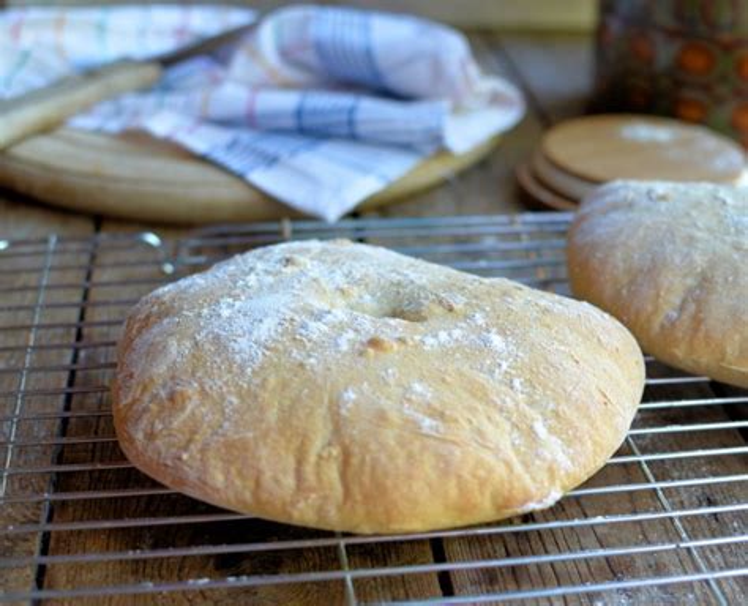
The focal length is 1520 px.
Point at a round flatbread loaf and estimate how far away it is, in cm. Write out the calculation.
Pixel: (370, 389)
Edges: (119, 379), (635, 403)
Size in the image = sqrt((635 - 119)^2 + (403 - 379)^2) = 517 px
True size: about 21.0 cm
Distance from the camera = focal length * true size / size in the image = 1520 * 21.0 / 517 = 61.7 cm
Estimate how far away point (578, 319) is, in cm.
66.5
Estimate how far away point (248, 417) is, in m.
0.603
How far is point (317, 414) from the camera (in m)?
0.602
